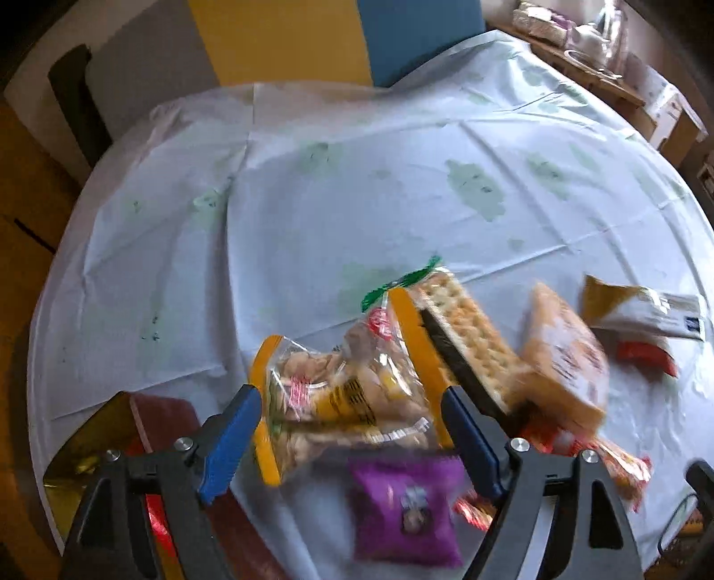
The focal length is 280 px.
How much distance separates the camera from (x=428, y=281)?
5.77 inches

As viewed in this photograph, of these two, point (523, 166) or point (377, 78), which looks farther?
point (377, 78)

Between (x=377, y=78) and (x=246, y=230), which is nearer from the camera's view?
(x=246, y=230)

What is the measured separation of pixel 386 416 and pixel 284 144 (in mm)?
368

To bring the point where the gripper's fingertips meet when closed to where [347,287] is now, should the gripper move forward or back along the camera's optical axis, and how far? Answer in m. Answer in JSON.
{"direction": "forward", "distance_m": 0.037}

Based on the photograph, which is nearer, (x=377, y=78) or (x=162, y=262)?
(x=162, y=262)

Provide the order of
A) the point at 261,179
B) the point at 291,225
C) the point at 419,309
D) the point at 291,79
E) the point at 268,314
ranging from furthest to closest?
the point at 291,79, the point at 261,179, the point at 291,225, the point at 268,314, the point at 419,309

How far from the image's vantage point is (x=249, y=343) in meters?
0.156

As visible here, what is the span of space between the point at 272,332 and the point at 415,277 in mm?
90

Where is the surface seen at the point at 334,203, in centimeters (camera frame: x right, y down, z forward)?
(-1.2, -8.1, 19.3)

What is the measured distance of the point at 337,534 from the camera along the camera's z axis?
0.115 metres

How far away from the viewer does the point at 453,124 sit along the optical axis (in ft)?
0.715

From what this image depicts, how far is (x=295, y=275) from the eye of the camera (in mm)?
175

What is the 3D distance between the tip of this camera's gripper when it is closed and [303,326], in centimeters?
4.9

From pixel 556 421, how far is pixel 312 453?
125 mm

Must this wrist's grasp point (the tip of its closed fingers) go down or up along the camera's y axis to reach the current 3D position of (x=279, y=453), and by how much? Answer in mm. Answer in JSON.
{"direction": "down", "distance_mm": 33}

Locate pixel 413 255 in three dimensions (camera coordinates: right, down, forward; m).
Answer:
(0.040, -0.036, 0.171)

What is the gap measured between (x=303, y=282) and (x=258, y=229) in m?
0.062

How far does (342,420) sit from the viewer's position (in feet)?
0.381

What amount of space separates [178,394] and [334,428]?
119 mm

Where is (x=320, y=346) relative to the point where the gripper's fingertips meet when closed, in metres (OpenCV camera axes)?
(-0.017, -0.015, 0.026)

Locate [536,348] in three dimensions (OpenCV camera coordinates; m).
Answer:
(0.089, 0.017, 0.109)

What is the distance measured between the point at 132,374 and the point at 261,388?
0.145 metres

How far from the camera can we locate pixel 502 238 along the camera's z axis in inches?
6.68

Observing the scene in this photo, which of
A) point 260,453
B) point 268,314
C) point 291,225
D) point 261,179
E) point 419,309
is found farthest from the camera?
point 261,179

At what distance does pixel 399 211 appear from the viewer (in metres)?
0.185

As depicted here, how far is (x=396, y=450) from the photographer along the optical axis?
4.73 inches
